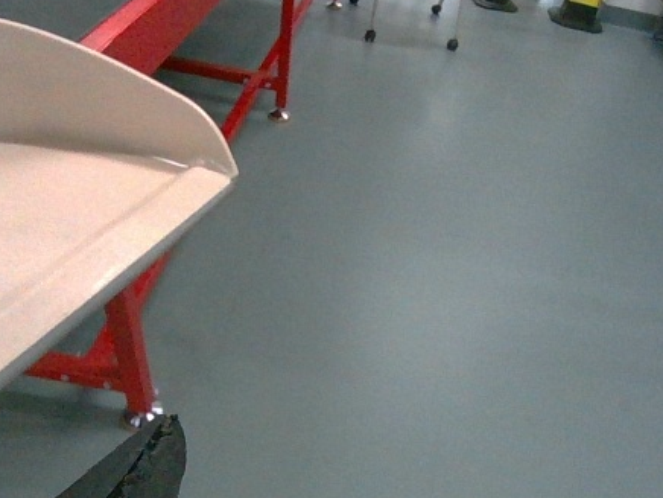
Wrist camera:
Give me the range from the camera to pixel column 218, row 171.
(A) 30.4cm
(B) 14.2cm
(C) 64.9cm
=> (A)
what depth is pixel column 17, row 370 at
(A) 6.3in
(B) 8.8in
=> (B)
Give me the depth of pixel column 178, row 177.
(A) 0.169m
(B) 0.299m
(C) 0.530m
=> (B)
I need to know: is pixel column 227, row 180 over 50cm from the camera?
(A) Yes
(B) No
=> (B)
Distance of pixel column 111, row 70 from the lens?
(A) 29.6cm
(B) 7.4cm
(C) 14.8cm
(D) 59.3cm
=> (A)
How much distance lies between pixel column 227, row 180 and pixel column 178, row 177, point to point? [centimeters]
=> 2.3cm.
